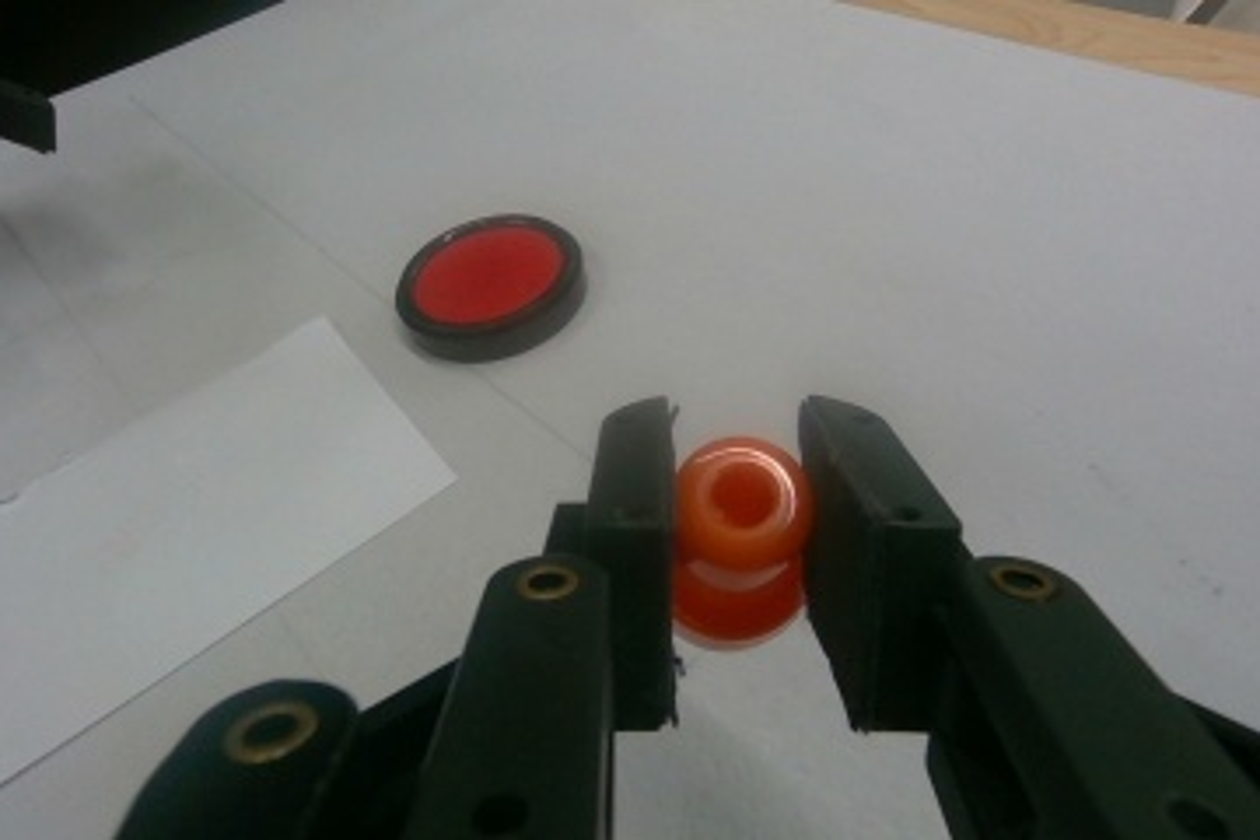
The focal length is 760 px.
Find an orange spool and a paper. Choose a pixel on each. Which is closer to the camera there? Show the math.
Orange spool: pixel (740, 481), depth ≈ 9.6 cm
Paper: pixel (106, 572), depth ≈ 22.4 cm
Compare the depths: 9.6 < 22.4
Answer: orange spool
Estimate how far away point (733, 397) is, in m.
0.238
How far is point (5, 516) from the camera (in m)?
0.245
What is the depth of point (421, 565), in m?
0.212
